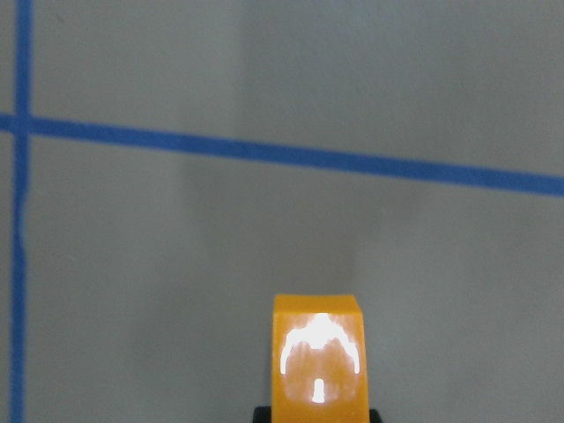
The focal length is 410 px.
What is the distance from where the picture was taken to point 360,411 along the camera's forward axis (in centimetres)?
13.5

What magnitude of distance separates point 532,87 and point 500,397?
0.165 m

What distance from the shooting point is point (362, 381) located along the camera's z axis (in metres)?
0.138

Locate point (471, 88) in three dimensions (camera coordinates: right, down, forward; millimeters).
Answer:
(96, -62, 206)

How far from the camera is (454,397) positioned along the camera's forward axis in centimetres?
22.5

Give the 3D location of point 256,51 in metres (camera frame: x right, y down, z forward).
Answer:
(-0.014, -0.083, 0.213)

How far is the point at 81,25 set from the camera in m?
0.219

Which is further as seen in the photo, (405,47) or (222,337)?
(222,337)

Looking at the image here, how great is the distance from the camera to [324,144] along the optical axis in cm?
21.6

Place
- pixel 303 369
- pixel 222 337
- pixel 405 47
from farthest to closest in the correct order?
pixel 222 337 > pixel 405 47 > pixel 303 369

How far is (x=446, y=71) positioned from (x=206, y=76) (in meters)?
0.124

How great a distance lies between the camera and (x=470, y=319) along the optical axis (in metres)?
0.219

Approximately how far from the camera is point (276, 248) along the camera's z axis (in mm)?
224

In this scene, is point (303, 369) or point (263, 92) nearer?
point (303, 369)

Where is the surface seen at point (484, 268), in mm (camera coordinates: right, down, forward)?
(107, 31, 216)

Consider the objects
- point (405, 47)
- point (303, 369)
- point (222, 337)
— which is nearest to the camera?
point (303, 369)

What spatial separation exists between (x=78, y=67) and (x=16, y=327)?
0.514ft

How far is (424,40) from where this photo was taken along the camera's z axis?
0.675 ft

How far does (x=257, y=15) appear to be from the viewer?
211 mm

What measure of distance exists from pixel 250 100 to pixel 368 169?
7.2 cm

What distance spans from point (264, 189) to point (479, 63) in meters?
0.127

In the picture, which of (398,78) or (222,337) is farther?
(222,337)
